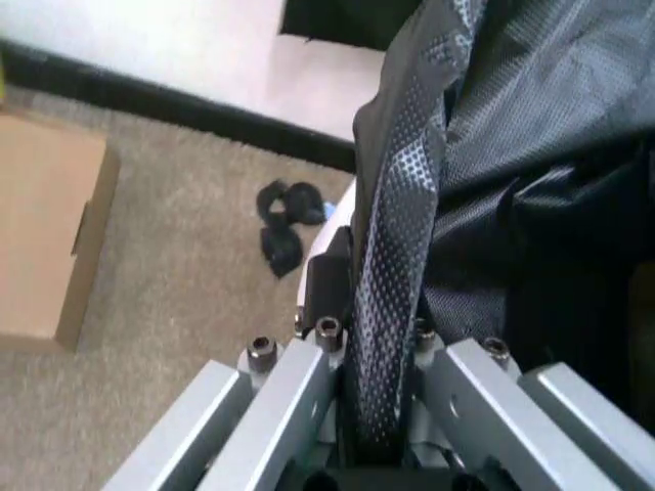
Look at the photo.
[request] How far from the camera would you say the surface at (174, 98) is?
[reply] about 46.4 cm
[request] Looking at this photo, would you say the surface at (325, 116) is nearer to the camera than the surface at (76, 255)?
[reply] no
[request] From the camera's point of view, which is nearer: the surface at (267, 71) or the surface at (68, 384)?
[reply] the surface at (68, 384)
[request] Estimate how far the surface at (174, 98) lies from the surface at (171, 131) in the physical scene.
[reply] about 4.1 cm
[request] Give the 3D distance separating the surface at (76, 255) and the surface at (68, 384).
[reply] about 10.2 cm
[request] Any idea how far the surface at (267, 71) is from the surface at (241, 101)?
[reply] about 5.9 cm
